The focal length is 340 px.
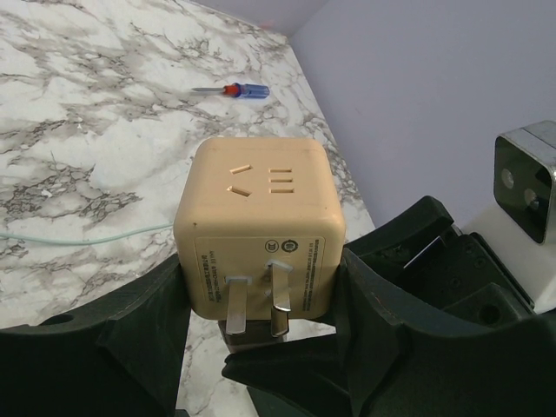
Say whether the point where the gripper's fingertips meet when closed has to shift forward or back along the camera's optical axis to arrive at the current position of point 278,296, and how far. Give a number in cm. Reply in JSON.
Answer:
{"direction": "back", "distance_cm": 3.7}

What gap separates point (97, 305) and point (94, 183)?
0.30m

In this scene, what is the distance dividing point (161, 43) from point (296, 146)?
1.499 ft

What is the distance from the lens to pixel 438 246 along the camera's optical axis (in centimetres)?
18.6

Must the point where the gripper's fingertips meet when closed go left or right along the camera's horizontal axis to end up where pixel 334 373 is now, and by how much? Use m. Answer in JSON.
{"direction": "right", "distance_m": 0.030}

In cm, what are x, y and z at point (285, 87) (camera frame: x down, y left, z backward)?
(-27.1, -1.0, -73.5)

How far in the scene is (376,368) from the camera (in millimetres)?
87

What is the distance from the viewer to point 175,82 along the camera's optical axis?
48.6cm

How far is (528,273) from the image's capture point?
14.8cm

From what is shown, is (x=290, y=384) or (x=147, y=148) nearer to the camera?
(x=290, y=384)

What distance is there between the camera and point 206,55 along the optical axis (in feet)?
1.86

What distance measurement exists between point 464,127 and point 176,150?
57.9 cm

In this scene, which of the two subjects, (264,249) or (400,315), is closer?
(400,315)

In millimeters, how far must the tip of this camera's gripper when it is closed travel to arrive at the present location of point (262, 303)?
28

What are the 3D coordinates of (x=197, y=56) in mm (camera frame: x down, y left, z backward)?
(-252, 135, -547)

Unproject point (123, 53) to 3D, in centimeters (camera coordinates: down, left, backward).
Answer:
(-20.6, 20.3, -43.5)

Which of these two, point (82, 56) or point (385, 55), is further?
point (385, 55)

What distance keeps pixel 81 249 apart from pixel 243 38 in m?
0.54

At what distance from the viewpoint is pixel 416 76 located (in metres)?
0.72

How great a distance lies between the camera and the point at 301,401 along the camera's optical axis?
0.517ft

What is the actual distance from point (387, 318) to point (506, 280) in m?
0.10

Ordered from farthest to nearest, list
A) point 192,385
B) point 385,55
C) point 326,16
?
point 326,16
point 385,55
point 192,385

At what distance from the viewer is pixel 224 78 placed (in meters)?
0.58

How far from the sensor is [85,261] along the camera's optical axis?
311 millimetres

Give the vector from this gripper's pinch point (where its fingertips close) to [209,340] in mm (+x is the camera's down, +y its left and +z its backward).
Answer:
(124, 72, -228)

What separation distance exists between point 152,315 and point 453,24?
79.5cm

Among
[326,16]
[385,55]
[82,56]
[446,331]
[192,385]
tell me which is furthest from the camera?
[326,16]
